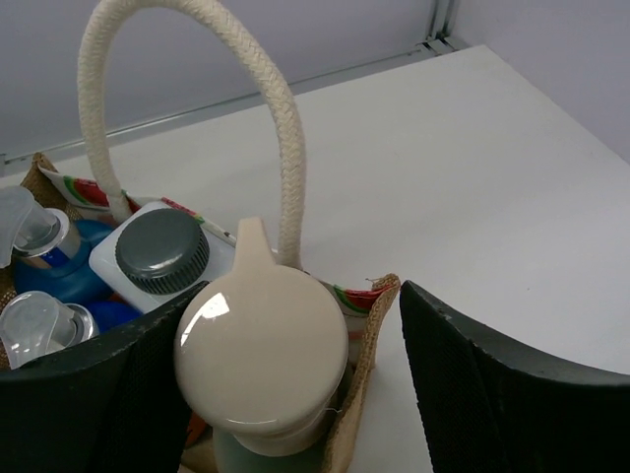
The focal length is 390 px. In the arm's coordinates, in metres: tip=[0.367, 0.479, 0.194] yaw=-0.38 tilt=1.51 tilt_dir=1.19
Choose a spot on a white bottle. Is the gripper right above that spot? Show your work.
White bottle: pixel (160, 251)
Going straight down, the gripper lands at: (306, 403)
Gap right in the image ≈ -0.057 m
Gap up in the image ≈ 0.014 m
Image right, in the arm's axes = (cos(yaw), sin(yaw)) = (cos(-0.38), sin(-0.38)) = (0.929, -0.371)
Image up, in the arm's axes = (-sin(yaw), cos(yaw)) = (0.371, 0.929)
Move = gap right × image right + gap up × image up = -0.057 × (0.929, -0.371) + 0.014 × (0.371, 0.929) = (-0.048, 0.034) m
Target = tip + move = (0.367, 0.479) + (-0.048, 0.034) = (0.319, 0.513) m
Length of the move = √((-0.048)² + 0.034²) = 0.059 m
Lined up (within 0.02 m)? 0.059 ≥ 0.02, so no
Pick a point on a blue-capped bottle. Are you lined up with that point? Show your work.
Blue-capped bottle: pixel (51, 245)
Going straight down, the gripper lands at: (306, 403)
Gap right in the image ≈ -0.118 m
Gap up in the image ≈ 0.031 m
Image right, in the arm's axes = (cos(yaw), sin(yaw)) = (cos(-0.38), sin(-0.38)) = (0.929, -0.371)
Image up, in the arm's axes = (-sin(yaw), cos(yaw)) = (0.371, 0.929)
Move = gap right × image right + gap up × image up = -0.118 × (0.929, -0.371) + 0.031 × (0.371, 0.929) = (-0.098, 0.073) m
Target = tip + move = (0.367, 0.479) + (-0.098, 0.073) = (0.269, 0.552) m
Length of the move = √((-0.098)² + 0.073²) = 0.122 m
Lined up (within 0.02 m)? 0.122 ≥ 0.02, so no
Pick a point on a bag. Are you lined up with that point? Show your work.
Bag: pixel (101, 199)
Going straight down, the gripper lands at: (306, 403)
Gap right in the image ≈ -0.118 m
Gap up in the image ≈ 0.076 m
Image right, in the arm's axes = (cos(yaw), sin(yaw)) = (cos(-0.38), sin(-0.38)) = (0.929, -0.371)
Image up, in the arm's axes = (-sin(yaw), cos(yaw)) = (0.371, 0.929)
Move = gap right × image right + gap up × image up = -0.118 × (0.929, -0.371) + 0.076 × (0.371, 0.929) = (-0.081, 0.114) m
Target = tip + move = (0.367, 0.479) + (-0.081, 0.114) = (0.286, 0.593) m
Length of the move = √((-0.081)² + 0.114²) = 0.140 m
Lined up (within 0.02 m)? 0.140 ≥ 0.02, so no
